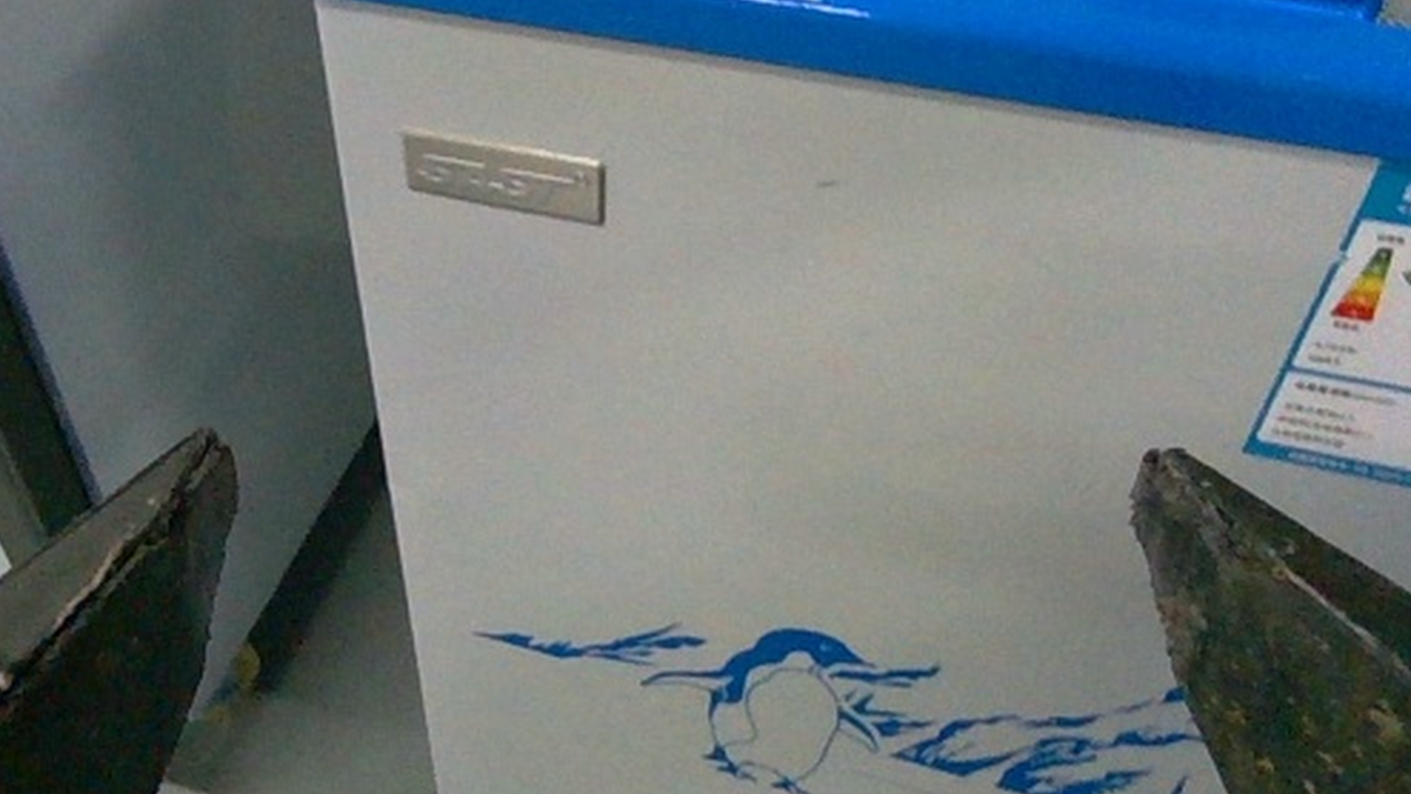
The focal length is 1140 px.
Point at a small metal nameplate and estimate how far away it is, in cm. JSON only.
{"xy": [501, 178], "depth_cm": 38.1}
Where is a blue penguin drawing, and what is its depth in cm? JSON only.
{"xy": [795, 698], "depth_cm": 49.2}
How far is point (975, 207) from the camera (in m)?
0.33
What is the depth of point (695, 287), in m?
0.38
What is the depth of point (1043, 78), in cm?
29.8
